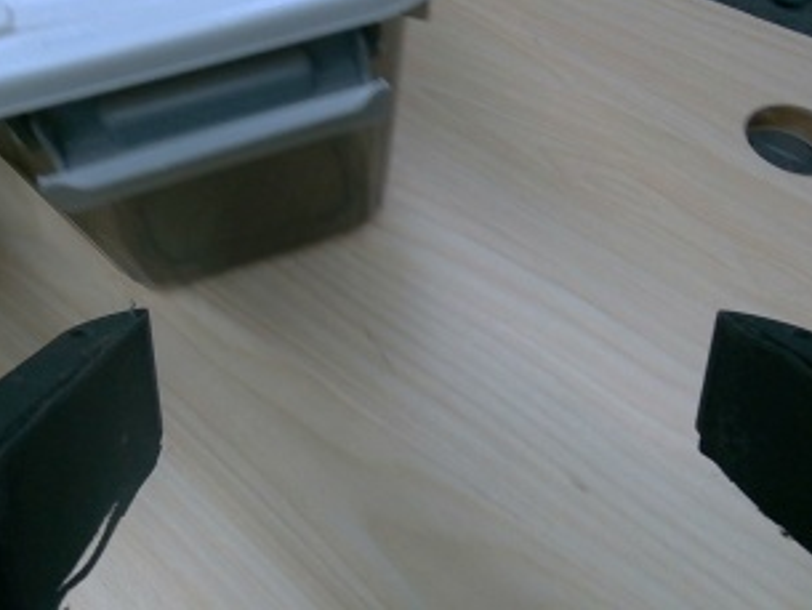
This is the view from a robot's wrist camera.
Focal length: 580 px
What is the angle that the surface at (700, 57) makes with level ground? 0°
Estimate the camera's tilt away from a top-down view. 29°
